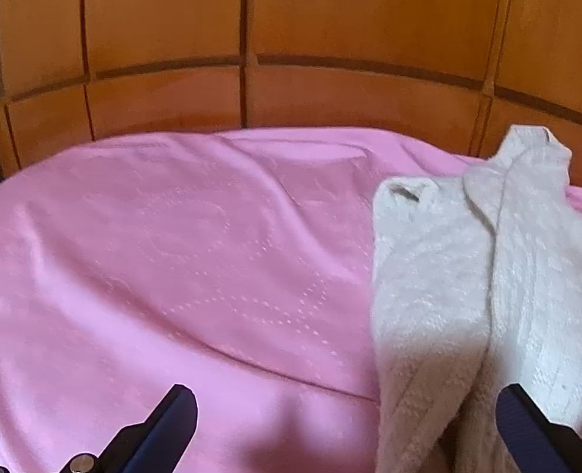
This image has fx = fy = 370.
**Question:** Tell me whether the pink cloth at pixel (x=138, y=276) is closer to the camera than the spot at (x=70, y=131).
**Answer:** Yes.

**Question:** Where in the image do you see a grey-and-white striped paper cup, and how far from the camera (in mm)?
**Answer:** No grey-and-white striped paper cup visible.

**Question:** Which of the two, the spot at (x=424, y=428) or the wooden panelled board at pixel (x=344, y=9), is further from the camera?
**Answer:** The wooden panelled board at pixel (x=344, y=9).

**Question:** How far does the spot at (x=247, y=218) sit from the spot at (x=273, y=247)? Measure in mm. No need to be exact.
**Answer:** 52 millimeters.

